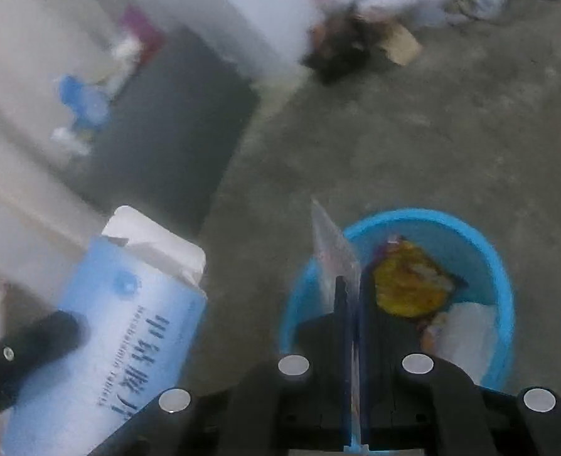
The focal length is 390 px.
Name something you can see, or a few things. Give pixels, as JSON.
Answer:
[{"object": "basket", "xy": [494, 284]}, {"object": "thin clear wrapper", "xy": [334, 246]}]

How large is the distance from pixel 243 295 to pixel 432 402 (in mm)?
729

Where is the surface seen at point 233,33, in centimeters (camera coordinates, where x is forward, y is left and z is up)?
(105.1, 16.3, 57.6)

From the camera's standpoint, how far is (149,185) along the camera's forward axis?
958mm

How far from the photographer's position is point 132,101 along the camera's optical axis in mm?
912

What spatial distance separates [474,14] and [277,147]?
0.599m

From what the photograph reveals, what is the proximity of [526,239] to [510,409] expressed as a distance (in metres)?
0.474

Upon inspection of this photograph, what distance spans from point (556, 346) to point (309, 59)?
2.825ft

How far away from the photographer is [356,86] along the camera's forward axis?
0.892 meters

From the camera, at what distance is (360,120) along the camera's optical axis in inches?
31.95

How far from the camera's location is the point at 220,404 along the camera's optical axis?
0.078 metres

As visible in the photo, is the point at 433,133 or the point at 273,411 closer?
the point at 273,411

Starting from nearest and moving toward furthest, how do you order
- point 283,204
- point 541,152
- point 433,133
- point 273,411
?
point 273,411 → point 541,152 → point 433,133 → point 283,204

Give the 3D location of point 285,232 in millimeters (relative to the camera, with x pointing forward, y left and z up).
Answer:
(788, -11, -9)

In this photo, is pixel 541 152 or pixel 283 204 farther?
pixel 283 204

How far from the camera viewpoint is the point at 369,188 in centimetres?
69.4

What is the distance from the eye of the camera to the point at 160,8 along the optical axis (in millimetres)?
1044

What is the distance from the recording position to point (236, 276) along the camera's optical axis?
82.2 cm
